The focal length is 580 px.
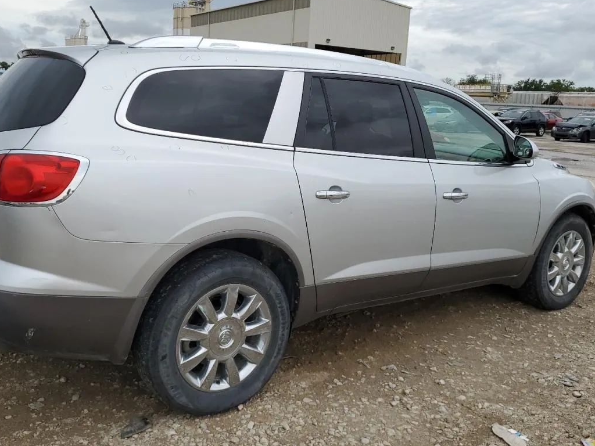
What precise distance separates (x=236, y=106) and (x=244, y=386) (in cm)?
139

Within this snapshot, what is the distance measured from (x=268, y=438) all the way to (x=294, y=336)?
1172 mm

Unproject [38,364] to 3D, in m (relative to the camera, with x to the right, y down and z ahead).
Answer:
(-1.47, 0.80, 3.28)

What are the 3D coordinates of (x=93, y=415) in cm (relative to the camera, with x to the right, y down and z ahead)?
(-100, 95, 286)

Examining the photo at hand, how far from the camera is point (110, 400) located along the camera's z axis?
3.00 metres

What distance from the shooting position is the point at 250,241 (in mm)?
2903

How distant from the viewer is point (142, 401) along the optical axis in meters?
3.00

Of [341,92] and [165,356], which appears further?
[341,92]

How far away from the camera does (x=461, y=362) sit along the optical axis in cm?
364

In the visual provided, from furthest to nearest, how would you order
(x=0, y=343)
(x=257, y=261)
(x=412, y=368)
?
(x=412, y=368)
(x=257, y=261)
(x=0, y=343)

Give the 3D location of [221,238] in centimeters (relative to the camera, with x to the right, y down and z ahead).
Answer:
(-35, 7, 266)

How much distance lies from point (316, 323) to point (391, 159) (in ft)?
4.47

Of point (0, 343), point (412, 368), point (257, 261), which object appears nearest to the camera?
point (0, 343)

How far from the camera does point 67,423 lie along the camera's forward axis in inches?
109

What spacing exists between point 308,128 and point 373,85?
0.62 m

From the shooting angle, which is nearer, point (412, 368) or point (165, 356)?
point (165, 356)

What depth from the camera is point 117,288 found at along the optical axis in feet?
8.07

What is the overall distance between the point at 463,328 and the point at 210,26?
55690 mm

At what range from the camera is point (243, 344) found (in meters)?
2.85

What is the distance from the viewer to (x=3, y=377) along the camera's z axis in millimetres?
3124

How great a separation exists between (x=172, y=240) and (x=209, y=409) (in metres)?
0.88

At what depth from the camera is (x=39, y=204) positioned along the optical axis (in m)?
2.29

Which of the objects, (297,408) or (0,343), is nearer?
(0,343)
